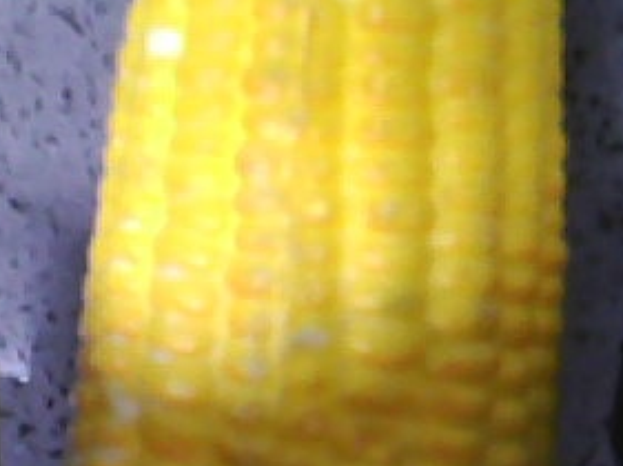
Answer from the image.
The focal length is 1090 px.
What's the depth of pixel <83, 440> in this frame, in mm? About 114 millimetres.
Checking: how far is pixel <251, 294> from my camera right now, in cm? About 10.3 centimetres.
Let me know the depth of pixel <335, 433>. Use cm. About 10.3 centimetres.
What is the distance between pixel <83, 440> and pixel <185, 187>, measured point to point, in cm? About 2.9 centimetres.
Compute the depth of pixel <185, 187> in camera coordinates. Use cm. About 10.6 centimetres.
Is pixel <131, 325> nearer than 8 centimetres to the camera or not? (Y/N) N.
